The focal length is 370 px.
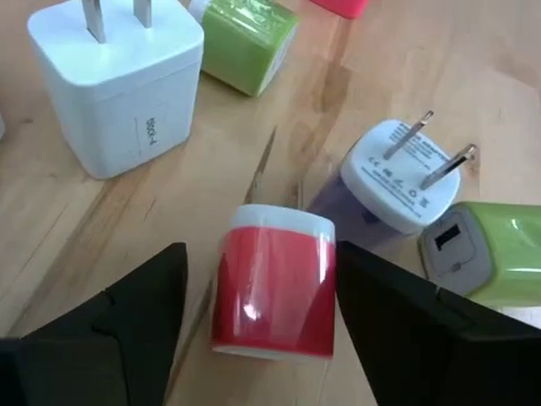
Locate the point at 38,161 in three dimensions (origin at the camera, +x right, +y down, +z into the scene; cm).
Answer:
(-7.4, -1.3, 11.1)

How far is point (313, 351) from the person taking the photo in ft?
0.29

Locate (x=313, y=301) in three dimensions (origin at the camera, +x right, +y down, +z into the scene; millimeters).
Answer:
(10, 24, 90)

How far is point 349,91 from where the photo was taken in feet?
0.54

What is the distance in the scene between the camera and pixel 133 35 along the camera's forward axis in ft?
0.29

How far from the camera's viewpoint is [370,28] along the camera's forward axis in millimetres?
188

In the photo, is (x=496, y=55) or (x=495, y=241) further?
(x=496, y=55)

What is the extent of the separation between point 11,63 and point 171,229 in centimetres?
8.5

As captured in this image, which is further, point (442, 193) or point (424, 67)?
point (424, 67)

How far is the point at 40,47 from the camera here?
80 mm

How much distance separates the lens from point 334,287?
96mm

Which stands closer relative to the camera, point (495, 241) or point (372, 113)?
point (495, 241)

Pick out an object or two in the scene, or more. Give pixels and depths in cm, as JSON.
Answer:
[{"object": "white charger", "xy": [114, 81], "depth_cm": 8.3}, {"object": "lavender charger", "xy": [399, 174], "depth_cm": 10.4}, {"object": "green cube", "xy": [512, 250], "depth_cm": 10.9}, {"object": "red-and-white charger cube", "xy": [275, 280], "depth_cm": 8.9}]

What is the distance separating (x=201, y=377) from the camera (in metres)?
0.10

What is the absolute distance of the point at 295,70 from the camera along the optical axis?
16.1 cm

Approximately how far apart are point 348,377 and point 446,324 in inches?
2.23

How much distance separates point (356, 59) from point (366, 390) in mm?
138

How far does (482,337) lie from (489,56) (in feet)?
0.64
